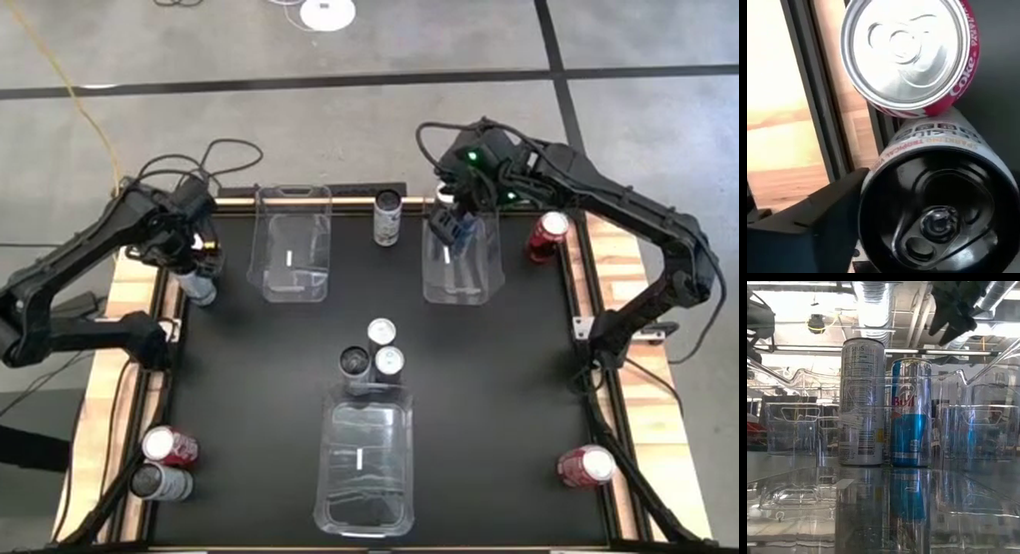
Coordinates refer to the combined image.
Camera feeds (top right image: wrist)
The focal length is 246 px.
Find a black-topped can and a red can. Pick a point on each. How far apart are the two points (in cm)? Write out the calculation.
Black-topped can: at (940, 216), depth ≈ 8.0 cm
Red can: at (908, 56), depth ≈ 9.8 cm
Offset across the image ≈ 5.9 cm
Depth offset = 9.8 - 8.0 = 1.8 cm
Distance = √(offset across the image² + depth offset²) = √(5.9² + 1.8²) = 6.2 cm
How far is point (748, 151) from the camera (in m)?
0.268
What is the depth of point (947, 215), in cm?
8.0
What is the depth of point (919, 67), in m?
0.099
